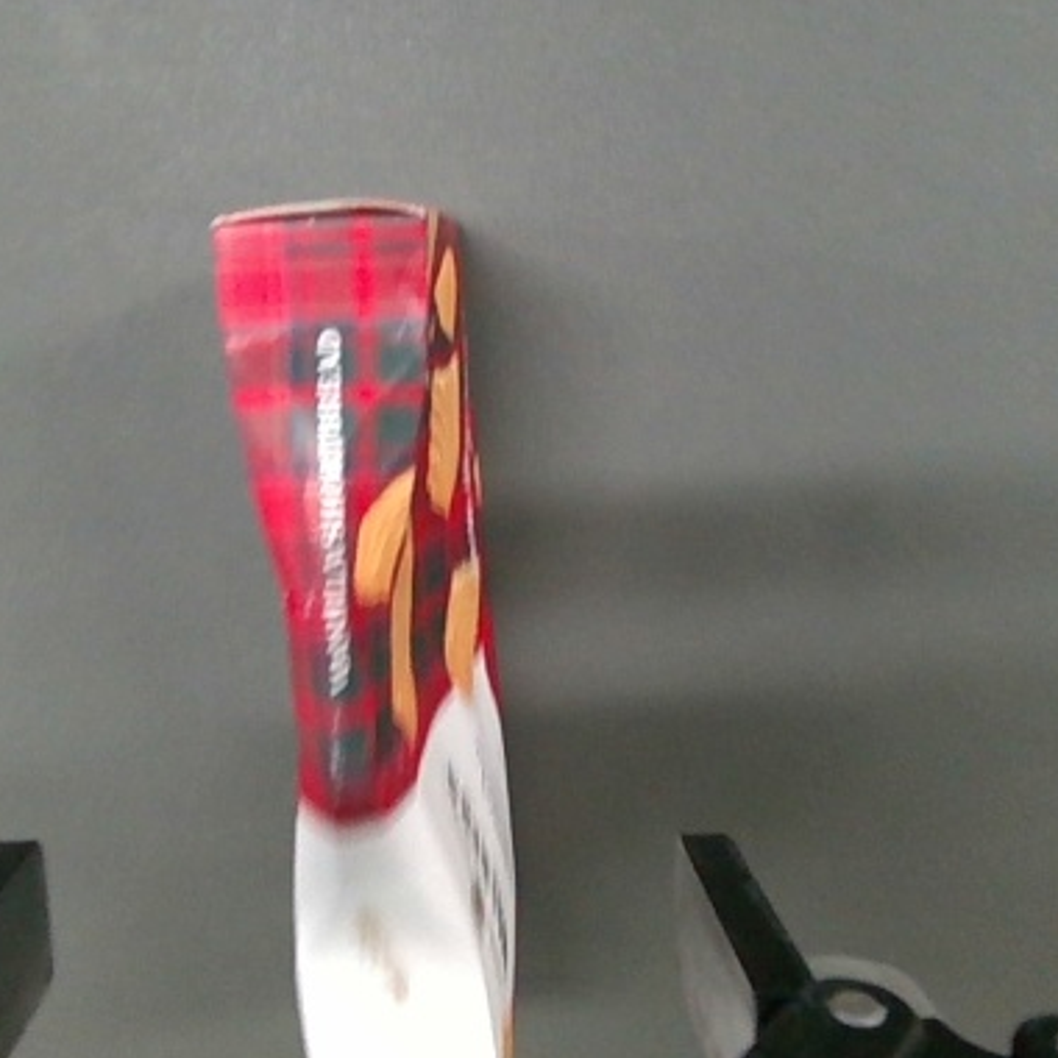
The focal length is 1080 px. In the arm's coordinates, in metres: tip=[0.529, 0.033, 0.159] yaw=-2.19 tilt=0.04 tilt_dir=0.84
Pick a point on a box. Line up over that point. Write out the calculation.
Box: at (374, 572)
Where the gripper would land: (382, 715)
Error right in the picture: about -0.001 m
Error up in the picture: about 0.031 m
Picture right, in the arm's axes = (cos(yaw), sin(yaw)) = (cos(-2.19), sin(-2.19)) = (-0.580, -0.814)
Picture up, in the arm's axes = (-sin(yaw), cos(yaw)) = (0.814, -0.580)
Move = error right * picture right + error up * picture up = -0.001 * (-0.580, -0.814) + 0.031 * (0.814, -0.580) = (0.026, -0.017) m
Goal = tip + move = (0.529, 0.033) + (0.026, -0.017) = (0.555, 0.016) m
Length of the move = sqrt(0.026^2 + (-0.017)^2) = 0.031 m
Lined up already (within 0.02 m)? 0.031 >= 0.02, so no
